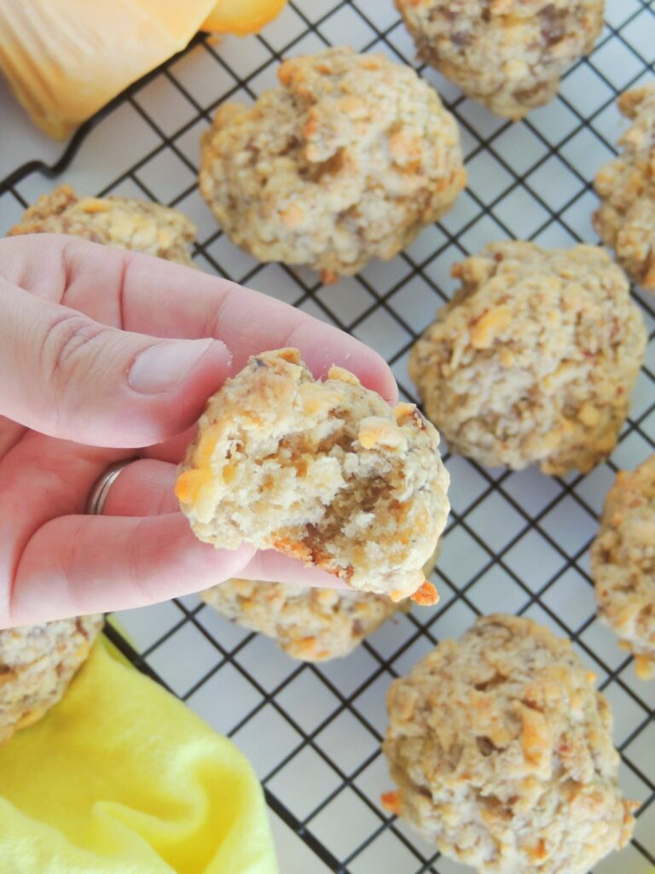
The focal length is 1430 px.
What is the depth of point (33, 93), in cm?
36.5
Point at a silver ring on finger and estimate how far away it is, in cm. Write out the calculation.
Pixel: (104, 487)
Endpoints: (86, 514), (129, 458)
Size in the image = sqrt((129 - 86)**2 + (514 - 458)**2) = 71 px
Actual size ~ 1.5 cm
Distance = focal length * actual size / size in the image = 1430 * 1.5 / 71 = 30.2 cm
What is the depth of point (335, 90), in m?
0.34
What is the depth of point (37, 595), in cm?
28.5
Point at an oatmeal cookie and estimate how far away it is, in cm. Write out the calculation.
Pixel: (317, 474)
Endpoints: (202, 422), (440, 530)
Size in the image = sqrt((440 - 202)**2 + (530 - 422)**2) = 261 px
Actual size ~ 4.3 cm
Distance = focal length * actual size / size in the image = 1430 * 4.3 / 261 = 23.6 cm
